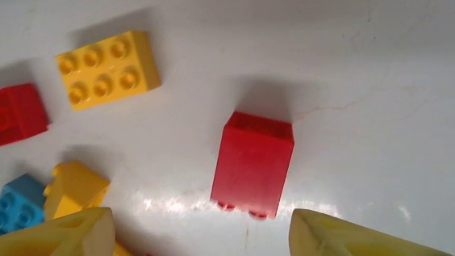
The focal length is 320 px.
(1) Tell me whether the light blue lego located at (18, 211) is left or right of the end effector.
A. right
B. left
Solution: B.
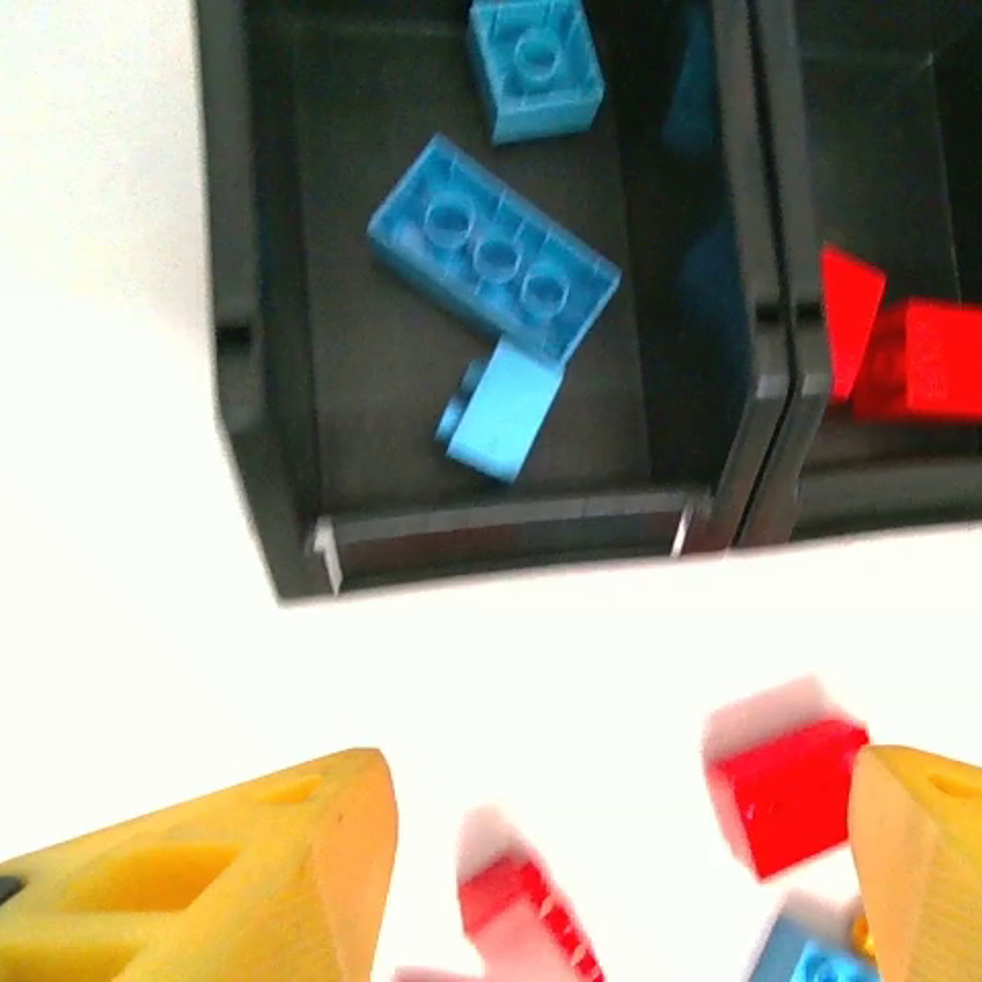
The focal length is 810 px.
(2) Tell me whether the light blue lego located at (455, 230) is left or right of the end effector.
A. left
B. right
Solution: A.
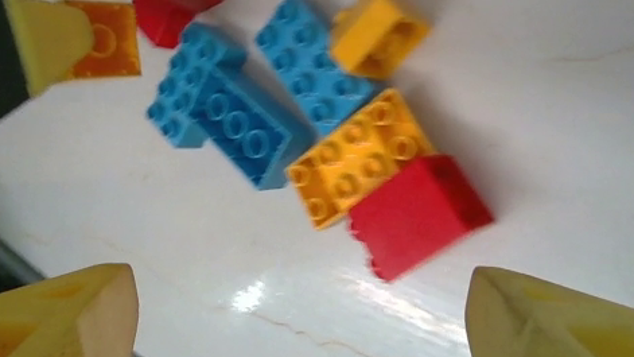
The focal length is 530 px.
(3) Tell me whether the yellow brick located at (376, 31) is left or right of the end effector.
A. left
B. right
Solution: B.
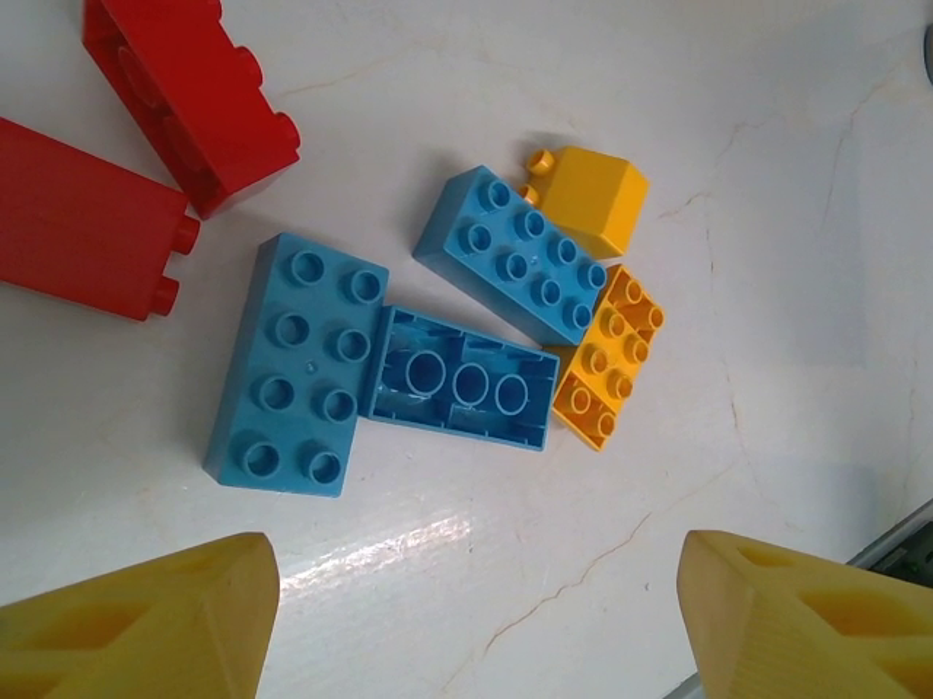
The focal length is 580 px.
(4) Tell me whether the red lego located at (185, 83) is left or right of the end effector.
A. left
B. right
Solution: A.
